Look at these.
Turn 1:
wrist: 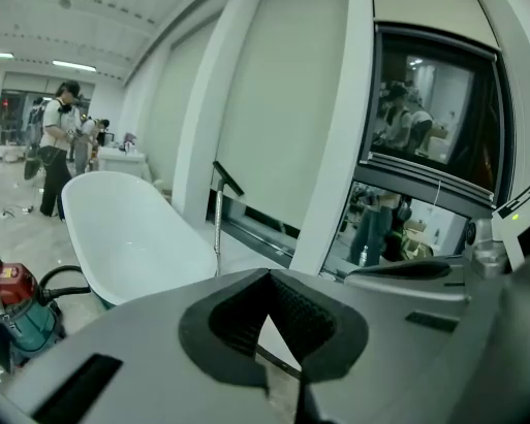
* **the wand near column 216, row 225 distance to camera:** 79.1 cm
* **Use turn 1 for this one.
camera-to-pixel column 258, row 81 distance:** 75.6 cm
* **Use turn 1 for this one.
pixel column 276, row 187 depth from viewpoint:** 79.1 cm
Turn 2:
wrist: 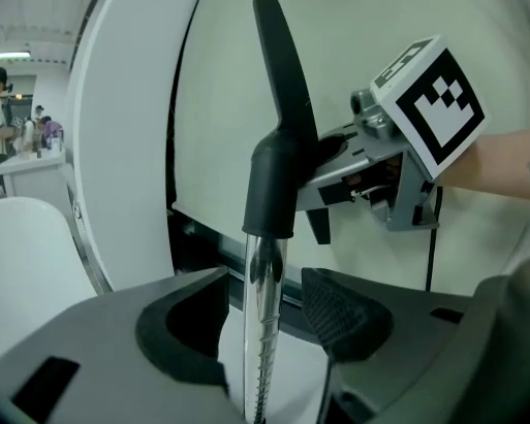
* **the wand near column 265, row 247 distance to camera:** 9.8 cm
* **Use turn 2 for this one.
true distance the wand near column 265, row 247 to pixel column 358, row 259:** 16.5 cm
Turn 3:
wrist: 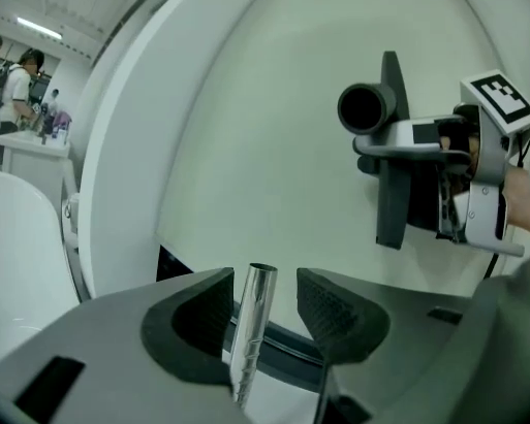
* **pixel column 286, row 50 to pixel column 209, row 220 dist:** 38.1 cm
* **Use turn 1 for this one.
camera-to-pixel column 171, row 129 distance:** 137.5 cm
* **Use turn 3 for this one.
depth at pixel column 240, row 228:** 27.7 cm
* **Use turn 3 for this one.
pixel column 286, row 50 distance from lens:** 21.5 cm
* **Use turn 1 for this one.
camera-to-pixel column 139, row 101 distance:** 163.8 cm
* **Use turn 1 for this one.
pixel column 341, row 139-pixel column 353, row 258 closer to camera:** pixel column 341, row 139
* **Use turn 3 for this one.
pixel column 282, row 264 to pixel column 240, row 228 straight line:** 9.6 cm
